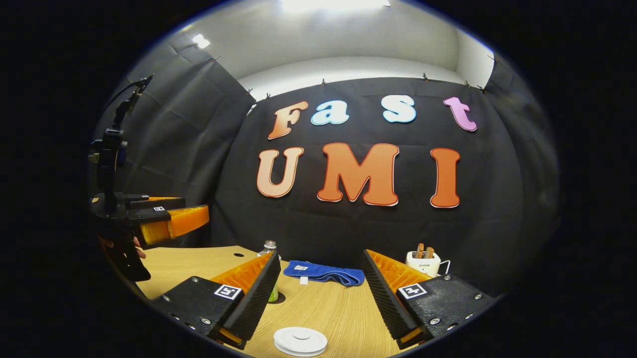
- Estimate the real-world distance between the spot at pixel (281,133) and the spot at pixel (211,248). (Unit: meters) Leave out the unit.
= 0.851
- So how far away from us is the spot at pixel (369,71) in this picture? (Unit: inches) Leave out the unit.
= 36.9
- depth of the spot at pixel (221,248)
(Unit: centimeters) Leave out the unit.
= 67.4
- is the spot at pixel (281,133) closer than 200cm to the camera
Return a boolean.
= true
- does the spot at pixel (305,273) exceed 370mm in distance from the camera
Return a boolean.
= true
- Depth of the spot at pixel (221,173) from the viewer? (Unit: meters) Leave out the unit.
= 0.977
